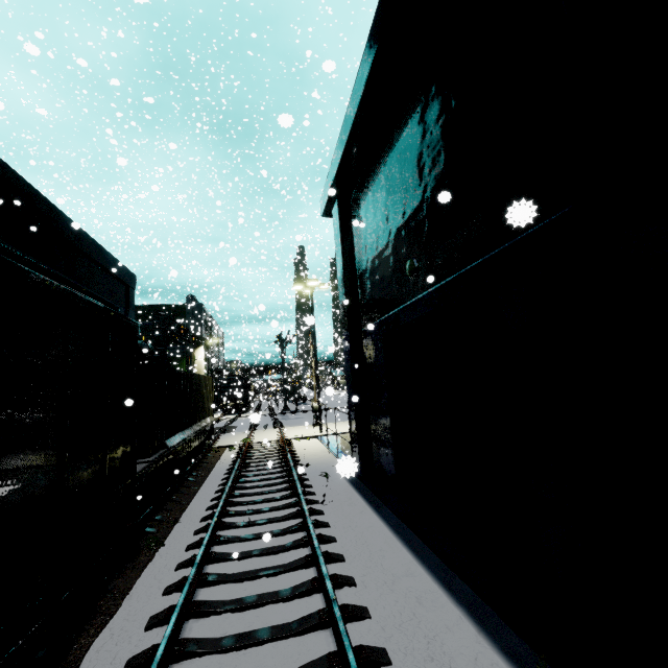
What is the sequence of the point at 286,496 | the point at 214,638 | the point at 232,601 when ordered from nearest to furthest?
the point at 214,638 → the point at 232,601 → the point at 286,496

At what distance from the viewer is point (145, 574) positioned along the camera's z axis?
6.25m

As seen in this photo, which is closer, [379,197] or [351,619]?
[351,619]

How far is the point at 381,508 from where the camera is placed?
8.59m

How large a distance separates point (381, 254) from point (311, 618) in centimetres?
813

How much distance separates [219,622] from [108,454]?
3.48 meters

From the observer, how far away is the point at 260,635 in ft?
14.1

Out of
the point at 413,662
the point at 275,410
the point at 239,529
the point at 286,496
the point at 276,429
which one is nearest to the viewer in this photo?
the point at 413,662

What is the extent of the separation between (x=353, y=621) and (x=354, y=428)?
7.11 meters

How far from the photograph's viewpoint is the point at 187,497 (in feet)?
35.0

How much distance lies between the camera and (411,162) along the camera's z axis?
24.5 ft

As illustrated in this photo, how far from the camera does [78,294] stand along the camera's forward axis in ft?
17.0

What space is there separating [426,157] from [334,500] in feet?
29.1

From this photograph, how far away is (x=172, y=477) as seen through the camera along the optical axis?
13.0 metres

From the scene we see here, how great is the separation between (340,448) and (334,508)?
7968mm

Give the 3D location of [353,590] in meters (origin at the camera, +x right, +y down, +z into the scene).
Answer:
(0.30, 3.93, 5.12)

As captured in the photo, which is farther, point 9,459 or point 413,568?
point 413,568

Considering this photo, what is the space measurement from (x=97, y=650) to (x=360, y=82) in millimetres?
11488

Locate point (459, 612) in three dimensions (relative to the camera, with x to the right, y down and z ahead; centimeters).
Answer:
(175, 387, 465)

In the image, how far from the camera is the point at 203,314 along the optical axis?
45.0 m

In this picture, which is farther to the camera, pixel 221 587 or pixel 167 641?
pixel 221 587

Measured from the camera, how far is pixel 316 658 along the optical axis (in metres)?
3.91

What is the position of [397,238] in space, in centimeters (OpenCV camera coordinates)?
(160, -242, 845)
